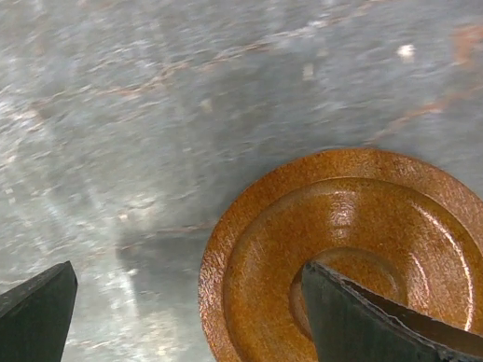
Prompt: Align with the darker brown coaster located at [359, 209]: left or right?
Response: right

